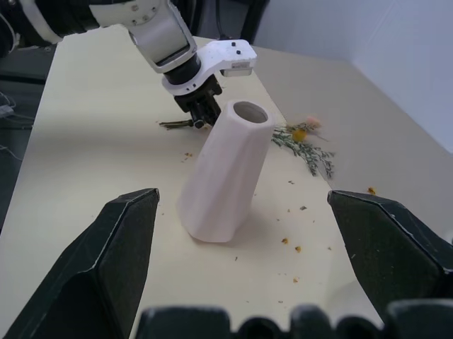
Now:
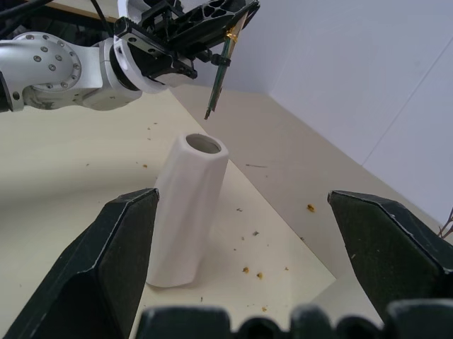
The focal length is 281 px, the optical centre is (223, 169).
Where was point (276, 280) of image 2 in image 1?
[314, 257]
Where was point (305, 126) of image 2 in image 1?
[387, 101]
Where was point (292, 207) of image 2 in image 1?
[350, 187]
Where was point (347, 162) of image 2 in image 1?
[431, 147]
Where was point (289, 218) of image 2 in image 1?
hidden
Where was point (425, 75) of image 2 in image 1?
out of view
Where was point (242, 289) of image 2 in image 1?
[277, 258]
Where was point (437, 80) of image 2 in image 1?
out of view
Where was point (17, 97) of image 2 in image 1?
moved
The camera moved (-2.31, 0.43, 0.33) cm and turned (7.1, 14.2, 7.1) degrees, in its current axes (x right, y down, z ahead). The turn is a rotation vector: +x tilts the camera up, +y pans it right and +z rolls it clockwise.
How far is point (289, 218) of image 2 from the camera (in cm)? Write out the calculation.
Same point in image 1: hidden, so can't triangulate
Depth ≈ 44.2 cm
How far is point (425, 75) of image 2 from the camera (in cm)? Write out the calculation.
Same point in image 1: out of view, so can't triangulate
Depth ≈ 60.5 cm
